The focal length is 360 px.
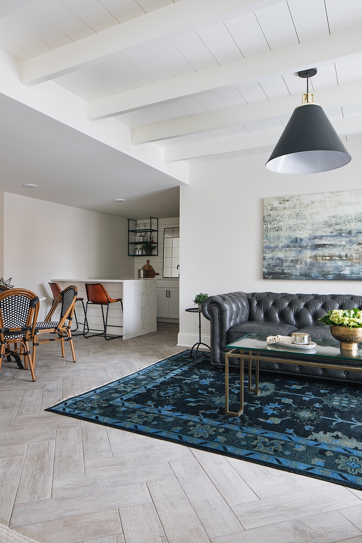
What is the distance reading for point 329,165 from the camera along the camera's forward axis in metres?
2.61

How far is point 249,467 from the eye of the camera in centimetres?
202

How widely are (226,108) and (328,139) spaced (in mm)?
1740

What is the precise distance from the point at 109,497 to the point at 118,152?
3348 mm

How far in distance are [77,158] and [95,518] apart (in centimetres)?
371

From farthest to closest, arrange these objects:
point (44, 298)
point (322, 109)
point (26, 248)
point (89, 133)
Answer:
point (26, 248)
point (44, 298)
point (89, 133)
point (322, 109)

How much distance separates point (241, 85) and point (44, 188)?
12.5 feet

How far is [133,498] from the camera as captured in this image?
174 centimetres

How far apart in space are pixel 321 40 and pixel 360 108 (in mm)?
1426

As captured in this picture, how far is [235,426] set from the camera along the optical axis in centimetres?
251

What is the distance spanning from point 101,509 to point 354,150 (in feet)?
14.8

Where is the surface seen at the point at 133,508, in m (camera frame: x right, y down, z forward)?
(-0.22, 1.11, 1.67)

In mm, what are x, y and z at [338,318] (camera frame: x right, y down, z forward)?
(1163, 351, 2635)

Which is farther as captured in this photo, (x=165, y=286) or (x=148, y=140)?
(x=165, y=286)

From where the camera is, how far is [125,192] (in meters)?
6.07

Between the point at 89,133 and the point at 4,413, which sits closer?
the point at 4,413

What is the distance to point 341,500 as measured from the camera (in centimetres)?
171

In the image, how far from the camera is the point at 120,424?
255 centimetres

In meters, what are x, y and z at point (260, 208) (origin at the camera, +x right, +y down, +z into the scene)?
(1.09, -0.87, 4.90)

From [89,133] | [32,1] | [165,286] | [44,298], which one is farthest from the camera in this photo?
[165,286]

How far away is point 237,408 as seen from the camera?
2.84 metres

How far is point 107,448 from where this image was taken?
2227 millimetres

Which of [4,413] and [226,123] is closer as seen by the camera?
[4,413]
